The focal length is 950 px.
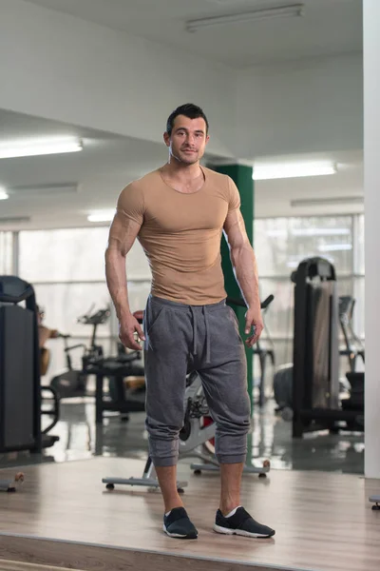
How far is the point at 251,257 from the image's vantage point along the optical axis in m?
3.49

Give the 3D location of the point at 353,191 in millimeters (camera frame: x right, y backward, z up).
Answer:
(2138, -12453, 1221)

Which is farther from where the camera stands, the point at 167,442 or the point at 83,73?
the point at 83,73

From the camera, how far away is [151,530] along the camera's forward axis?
3520 mm

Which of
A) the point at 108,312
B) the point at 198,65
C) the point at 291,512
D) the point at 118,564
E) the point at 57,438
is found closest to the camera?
the point at 118,564

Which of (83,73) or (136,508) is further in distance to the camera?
(83,73)

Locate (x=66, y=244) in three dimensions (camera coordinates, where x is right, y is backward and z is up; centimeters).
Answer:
(-206, -1602, 69)

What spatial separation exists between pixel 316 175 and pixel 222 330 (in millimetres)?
7633

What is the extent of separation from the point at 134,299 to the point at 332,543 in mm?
12108

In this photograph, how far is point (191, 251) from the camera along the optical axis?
3408 millimetres

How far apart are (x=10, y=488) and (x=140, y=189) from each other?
6.25 feet

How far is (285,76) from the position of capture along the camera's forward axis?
886 cm

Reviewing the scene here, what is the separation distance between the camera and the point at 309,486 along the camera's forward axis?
471 cm

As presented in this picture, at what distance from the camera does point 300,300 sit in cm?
828

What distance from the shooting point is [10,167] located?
10016mm

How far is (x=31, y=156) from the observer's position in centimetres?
927

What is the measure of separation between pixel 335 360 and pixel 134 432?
1.94 metres

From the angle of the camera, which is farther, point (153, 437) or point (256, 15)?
point (256, 15)

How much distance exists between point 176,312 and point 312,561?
0.97 meters

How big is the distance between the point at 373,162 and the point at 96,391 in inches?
214

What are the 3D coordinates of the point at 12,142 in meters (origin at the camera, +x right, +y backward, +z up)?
(-1.58, -8.52, 1.28)

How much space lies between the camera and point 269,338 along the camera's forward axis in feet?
46.6

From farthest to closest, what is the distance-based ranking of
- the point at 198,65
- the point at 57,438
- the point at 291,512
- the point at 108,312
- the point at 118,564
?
the point at 108,312 > the point at 198,65 > the point at 57,438 > the point at 291,512 > the point at 118,564
